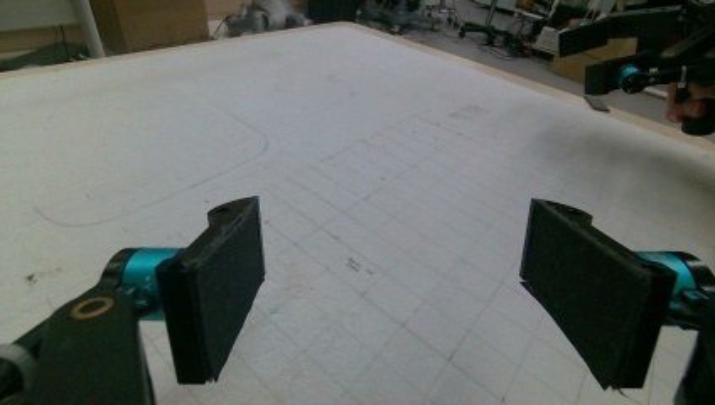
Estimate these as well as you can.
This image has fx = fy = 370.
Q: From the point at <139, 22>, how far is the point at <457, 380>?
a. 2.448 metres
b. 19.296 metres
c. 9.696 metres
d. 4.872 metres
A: a
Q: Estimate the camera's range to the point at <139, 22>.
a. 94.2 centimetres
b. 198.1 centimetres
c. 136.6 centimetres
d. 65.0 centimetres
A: b
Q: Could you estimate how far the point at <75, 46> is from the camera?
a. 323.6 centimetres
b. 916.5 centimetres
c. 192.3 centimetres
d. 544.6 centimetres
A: c
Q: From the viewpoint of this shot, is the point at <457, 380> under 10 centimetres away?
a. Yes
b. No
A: b
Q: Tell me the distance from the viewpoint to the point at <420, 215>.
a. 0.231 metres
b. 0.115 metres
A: a
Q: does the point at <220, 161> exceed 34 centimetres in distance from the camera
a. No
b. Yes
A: a
